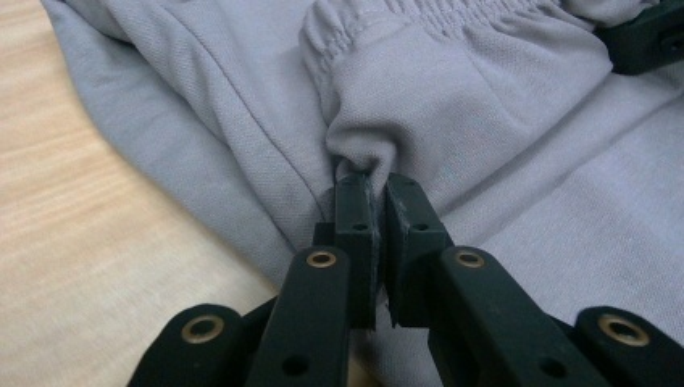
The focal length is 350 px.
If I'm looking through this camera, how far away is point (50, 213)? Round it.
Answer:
0.11 m
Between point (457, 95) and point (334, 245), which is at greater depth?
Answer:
Point (457, 95)
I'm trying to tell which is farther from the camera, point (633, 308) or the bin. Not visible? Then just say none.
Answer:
none
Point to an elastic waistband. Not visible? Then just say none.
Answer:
(420, 24)
